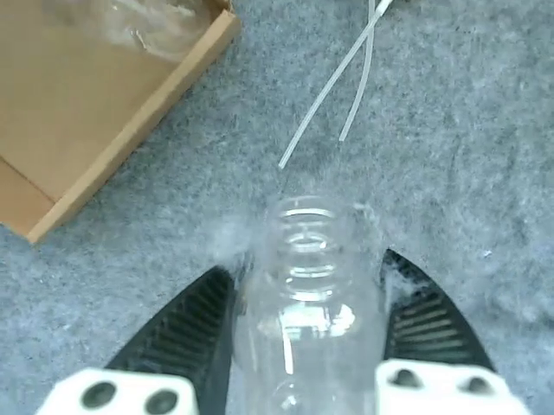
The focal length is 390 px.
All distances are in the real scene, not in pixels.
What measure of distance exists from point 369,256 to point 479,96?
0.107 m

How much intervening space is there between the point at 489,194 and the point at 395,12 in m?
0.113

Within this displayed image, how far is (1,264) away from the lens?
0.818 ft

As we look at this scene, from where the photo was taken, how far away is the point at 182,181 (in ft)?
0.750

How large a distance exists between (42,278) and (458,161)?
263 mm

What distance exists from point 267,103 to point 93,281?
0.157 m

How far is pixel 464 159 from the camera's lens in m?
0.218

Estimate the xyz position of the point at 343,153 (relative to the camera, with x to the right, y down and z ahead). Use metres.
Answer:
(0.037, -0.030, 0.220)

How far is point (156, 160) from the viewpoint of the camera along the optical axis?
22.5 cm

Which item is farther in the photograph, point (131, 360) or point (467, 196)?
point (467, 196)

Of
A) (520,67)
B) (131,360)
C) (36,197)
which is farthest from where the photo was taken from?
(36,197)

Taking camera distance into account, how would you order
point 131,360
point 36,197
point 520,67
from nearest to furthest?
point 131,360, point 520,67, point 36,197

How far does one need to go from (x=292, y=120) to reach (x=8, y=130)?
161 millimetres

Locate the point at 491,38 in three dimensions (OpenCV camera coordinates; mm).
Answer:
(110, -86, 200)

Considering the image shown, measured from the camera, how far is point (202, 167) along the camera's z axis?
22.5cm

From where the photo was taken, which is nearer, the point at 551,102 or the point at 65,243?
the point at 551,102

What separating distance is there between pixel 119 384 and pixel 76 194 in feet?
0.474

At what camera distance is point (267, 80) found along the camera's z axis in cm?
21.0

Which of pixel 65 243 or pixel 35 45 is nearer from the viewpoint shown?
pixel 35 45

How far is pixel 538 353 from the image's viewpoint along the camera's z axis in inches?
9.88

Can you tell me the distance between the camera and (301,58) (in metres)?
0.206

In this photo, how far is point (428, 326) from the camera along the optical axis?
0.305 feet

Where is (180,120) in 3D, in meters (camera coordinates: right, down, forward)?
(-0.054, -0.048, 0.218)
